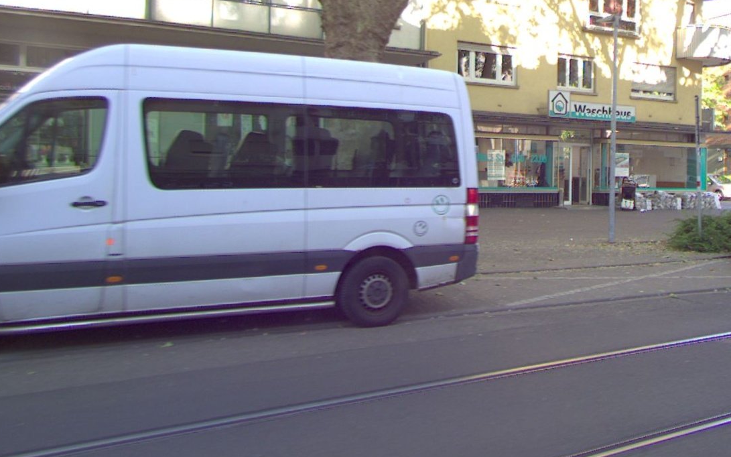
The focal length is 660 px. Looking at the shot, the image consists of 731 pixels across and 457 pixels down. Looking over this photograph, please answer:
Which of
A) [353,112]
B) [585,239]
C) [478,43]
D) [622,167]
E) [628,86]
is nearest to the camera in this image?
[353,112]

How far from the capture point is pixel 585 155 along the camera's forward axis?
79.2ft

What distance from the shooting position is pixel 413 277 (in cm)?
708

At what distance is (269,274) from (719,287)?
5811 millimetres

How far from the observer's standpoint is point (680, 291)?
793 centimetres

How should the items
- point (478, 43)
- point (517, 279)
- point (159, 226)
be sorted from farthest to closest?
point (478, 43) > point (517, 279) > point (159, 226)

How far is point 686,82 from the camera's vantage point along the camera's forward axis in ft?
81.5

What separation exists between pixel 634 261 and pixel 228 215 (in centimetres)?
677

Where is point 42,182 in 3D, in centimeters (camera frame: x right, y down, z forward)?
(-257, -38, 586)

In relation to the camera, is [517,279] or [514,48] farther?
[514,48]

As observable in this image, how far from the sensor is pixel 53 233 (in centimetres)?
589

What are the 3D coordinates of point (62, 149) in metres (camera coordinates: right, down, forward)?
(-2.43, -0.63, 5.85)

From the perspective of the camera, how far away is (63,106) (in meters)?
5.86

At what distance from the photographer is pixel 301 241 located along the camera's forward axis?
654 cm

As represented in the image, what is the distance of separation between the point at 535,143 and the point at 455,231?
21132 millimetres

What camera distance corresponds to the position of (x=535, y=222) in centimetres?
1567

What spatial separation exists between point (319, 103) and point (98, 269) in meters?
2.34

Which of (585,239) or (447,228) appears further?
(585,239)

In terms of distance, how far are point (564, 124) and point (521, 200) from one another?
20.4 ft

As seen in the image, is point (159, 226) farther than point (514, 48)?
No

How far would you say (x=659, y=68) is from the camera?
80.3 ft

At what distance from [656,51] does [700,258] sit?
1656 centimetres

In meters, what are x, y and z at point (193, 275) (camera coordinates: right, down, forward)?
(-1.48, 0.39, 6.23)
